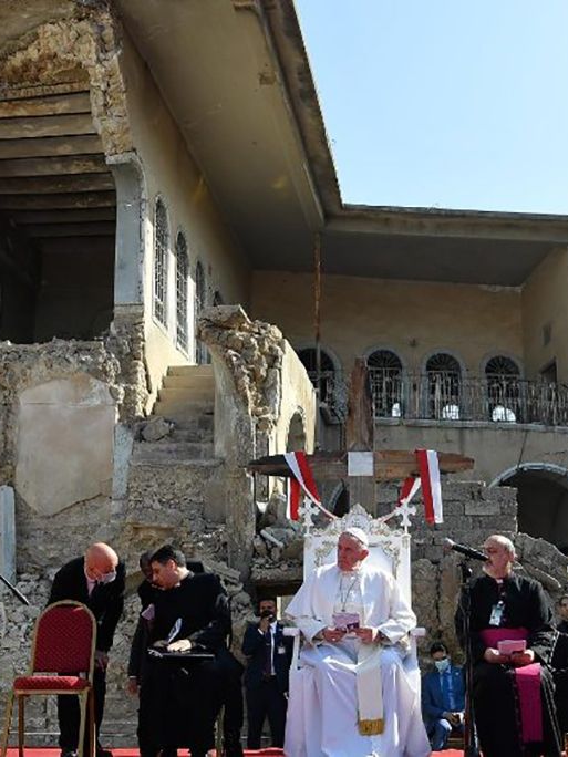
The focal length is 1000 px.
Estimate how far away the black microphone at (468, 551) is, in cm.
680.1
